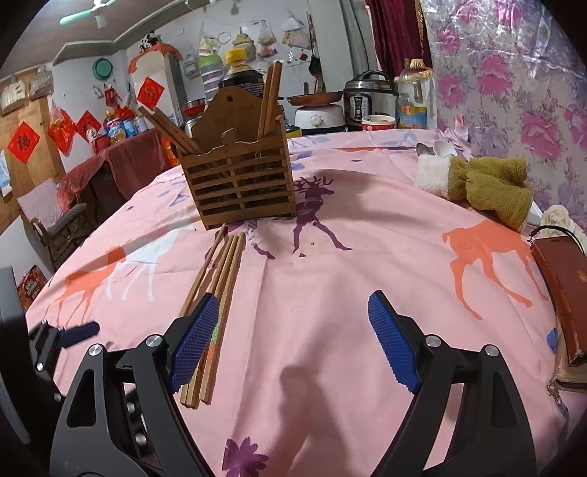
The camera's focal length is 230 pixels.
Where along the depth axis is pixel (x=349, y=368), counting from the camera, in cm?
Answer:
about 13.3 cm
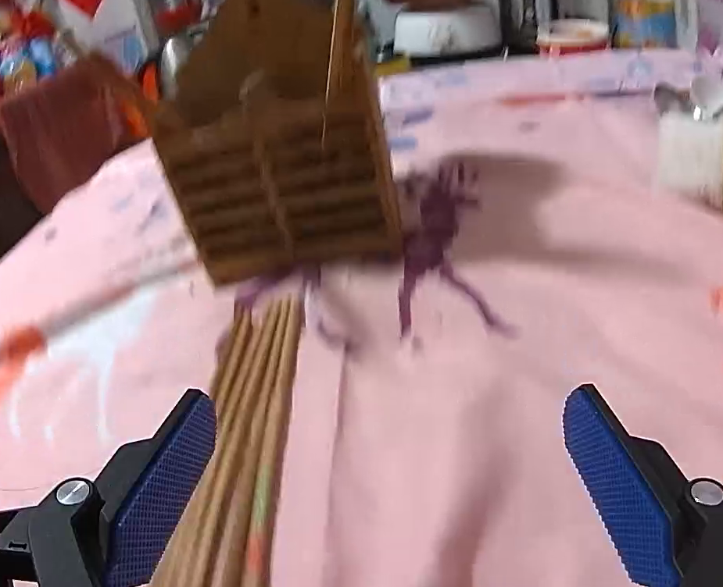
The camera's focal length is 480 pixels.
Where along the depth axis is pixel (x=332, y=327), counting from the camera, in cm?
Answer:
about 27.6 cm
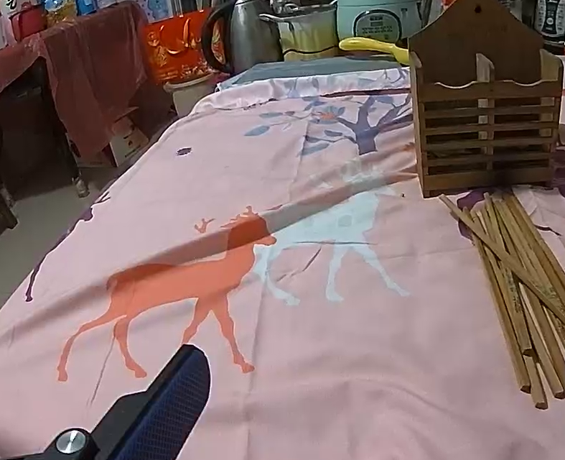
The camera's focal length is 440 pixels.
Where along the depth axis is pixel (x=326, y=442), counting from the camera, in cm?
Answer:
about 23.7 cm
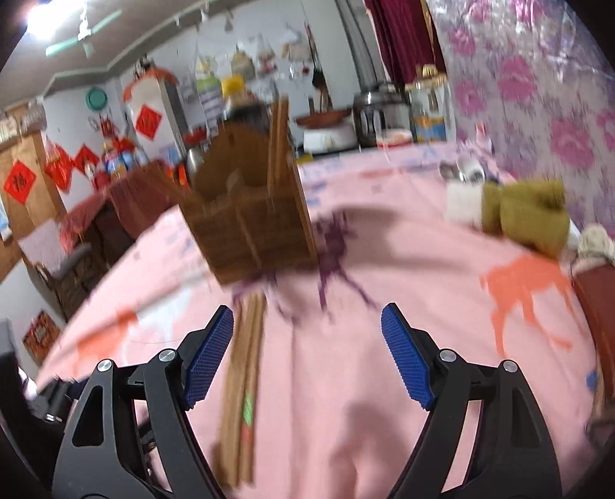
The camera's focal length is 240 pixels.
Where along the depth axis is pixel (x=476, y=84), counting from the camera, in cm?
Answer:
about 37.8 cm
